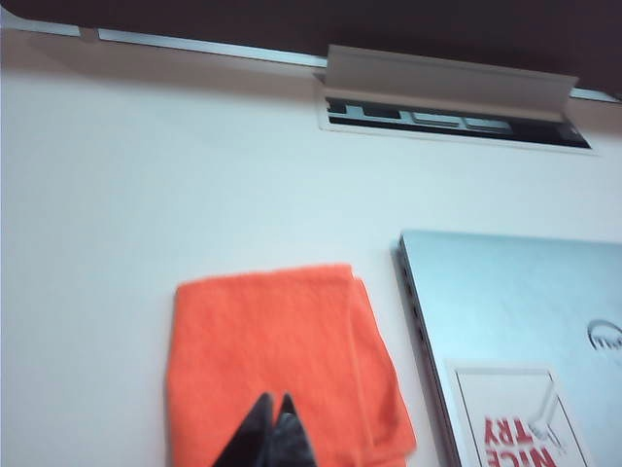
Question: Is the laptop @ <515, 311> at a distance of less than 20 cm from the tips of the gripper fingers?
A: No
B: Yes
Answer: A

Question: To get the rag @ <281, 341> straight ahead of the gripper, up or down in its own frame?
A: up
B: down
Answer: B

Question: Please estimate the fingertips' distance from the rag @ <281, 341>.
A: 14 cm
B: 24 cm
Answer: B

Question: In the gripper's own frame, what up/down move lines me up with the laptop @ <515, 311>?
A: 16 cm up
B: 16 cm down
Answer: B

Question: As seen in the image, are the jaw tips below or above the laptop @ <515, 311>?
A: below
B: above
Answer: A

